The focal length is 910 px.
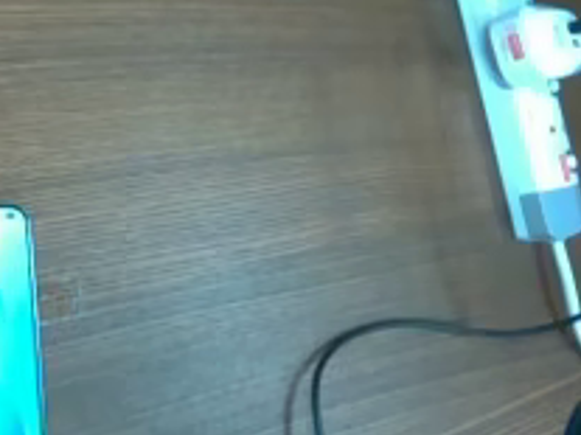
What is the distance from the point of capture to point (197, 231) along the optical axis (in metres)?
0.455

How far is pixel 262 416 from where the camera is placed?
466 millimetres

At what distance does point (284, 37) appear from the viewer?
520mm

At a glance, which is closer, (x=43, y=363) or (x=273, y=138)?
(x=43, y=363)

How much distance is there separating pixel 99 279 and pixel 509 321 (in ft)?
0.993

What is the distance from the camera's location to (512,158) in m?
0.633

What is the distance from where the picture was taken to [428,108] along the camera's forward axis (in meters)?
0.597

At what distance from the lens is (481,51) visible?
63.1 centimetres

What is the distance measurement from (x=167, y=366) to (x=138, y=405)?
2.3cm

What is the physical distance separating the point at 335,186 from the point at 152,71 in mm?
132

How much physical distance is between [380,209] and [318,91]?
7.8 cm

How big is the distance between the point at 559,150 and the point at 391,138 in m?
0.138

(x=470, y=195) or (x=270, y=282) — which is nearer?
(x=270, y=282)

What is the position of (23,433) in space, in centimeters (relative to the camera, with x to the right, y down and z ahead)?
(-10.8, 8.8, 36.6)

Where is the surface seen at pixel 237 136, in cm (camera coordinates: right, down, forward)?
(-2.9, -4.3, 48.3)

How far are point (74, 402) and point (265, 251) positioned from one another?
5.34 inches

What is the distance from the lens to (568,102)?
0.713 meters

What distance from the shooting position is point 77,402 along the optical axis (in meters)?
0.395

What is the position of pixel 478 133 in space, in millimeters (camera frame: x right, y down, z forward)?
(121, -57, 630)

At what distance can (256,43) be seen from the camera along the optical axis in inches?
19.82

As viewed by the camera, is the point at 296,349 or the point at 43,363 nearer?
the point at 43,363

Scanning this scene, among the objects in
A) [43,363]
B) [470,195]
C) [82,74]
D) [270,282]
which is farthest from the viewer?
[470,195]

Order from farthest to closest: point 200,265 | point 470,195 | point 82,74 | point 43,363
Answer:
point 470,195 → point 200,265 → point 82,74 → point 43,363
